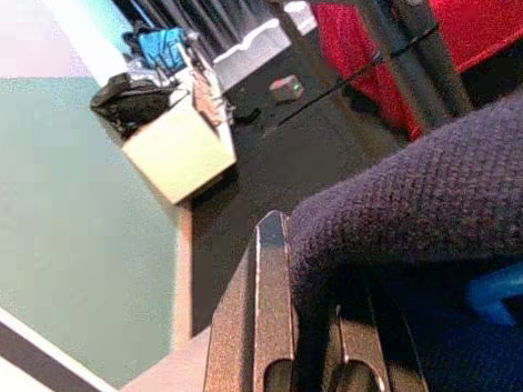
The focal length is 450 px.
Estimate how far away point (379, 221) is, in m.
0.06
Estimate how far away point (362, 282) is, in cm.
7.2
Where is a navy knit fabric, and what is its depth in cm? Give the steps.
Pixel: (518, 180)
Edges: (444, 127), (475, 258)
Apparent span = √((475 − 444)² + (258 − 127)²) = 135 px
Physical span ≈ 1.8 cm
Distance = focal length × physical span ÷ apparent span = 450 × 1.8 ÷ 135 = 6.0 cm
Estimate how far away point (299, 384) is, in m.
0.07
